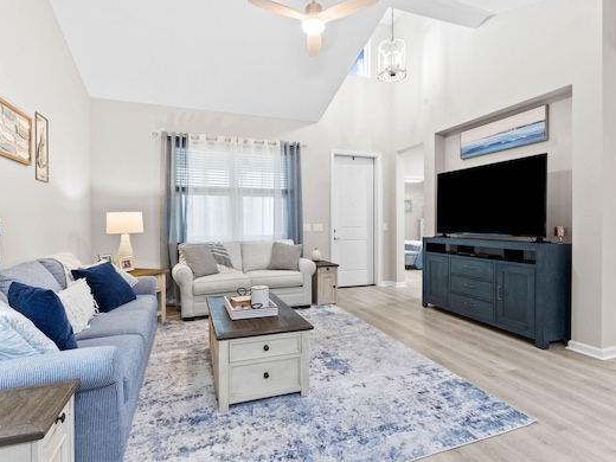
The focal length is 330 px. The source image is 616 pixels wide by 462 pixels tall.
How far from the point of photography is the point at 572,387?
2.32 m

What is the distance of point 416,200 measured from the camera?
10.4 m

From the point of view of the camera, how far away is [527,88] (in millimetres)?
3362

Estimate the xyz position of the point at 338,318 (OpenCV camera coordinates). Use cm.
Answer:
(35, 102, 391)

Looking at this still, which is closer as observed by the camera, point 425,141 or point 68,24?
point 68,24

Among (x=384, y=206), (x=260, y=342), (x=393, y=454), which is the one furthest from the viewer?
(x=384, y=206)

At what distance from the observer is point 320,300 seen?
178 inches

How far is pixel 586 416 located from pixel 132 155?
506cm

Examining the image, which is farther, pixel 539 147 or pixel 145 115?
pixel 145 115

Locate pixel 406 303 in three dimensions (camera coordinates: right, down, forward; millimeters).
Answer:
(1357, 1001, 4614)

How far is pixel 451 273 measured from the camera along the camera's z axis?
3.97 metres

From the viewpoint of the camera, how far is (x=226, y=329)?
6.81 ft

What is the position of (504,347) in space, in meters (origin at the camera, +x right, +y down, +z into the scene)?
(1.76, 1.05, 3.04)

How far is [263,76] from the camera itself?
4162mm

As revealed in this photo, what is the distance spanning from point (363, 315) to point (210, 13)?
3710mm

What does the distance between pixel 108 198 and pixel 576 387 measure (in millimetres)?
5070

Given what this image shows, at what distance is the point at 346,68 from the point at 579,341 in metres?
3.77

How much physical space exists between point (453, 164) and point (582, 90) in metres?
1.69

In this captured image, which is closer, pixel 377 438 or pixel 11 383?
pixel 11 383

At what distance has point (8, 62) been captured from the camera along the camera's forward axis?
220 centimetres

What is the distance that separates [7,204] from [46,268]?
20.0 inches

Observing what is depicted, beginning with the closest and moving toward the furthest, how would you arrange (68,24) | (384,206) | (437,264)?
(68,24)
(437,264)
(384,206)

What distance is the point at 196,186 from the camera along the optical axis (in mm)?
4524
